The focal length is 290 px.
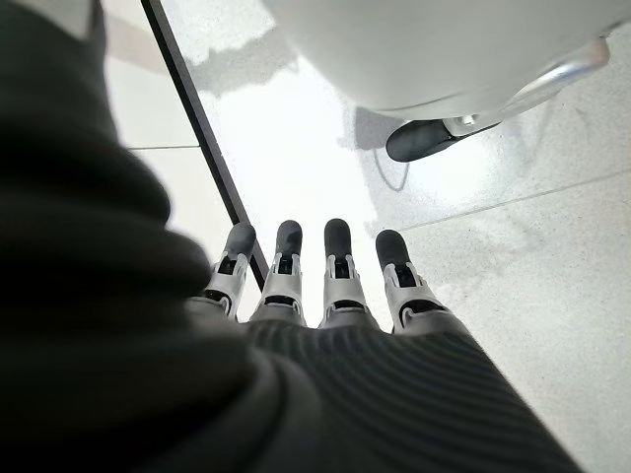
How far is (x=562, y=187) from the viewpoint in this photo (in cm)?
47.0

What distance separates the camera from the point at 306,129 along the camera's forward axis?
0.616m

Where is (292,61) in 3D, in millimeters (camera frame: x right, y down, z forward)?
(5, -354, 594)

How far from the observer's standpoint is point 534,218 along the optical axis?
0.497m

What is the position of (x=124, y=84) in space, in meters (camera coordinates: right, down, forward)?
(-0.270, -0.252, 0.485)

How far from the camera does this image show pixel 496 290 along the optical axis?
549mm

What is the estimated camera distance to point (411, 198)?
57.0 cm

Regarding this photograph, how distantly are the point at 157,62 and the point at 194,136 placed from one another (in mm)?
149

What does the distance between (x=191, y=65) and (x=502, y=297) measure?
80.1 cm

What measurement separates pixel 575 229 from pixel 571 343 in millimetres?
212

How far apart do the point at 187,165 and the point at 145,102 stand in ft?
0.397

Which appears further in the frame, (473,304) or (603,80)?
(473,304)

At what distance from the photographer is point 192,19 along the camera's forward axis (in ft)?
2.115

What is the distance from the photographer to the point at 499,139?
489 mm

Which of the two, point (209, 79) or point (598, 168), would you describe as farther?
point (209, 79)

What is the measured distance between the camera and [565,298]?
1.667ft

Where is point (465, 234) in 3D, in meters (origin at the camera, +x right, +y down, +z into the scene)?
(0.325, -0.007, 0.547)

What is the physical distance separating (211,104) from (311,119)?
0.237m

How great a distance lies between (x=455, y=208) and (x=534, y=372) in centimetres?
35.1

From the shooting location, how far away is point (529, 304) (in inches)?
20.97
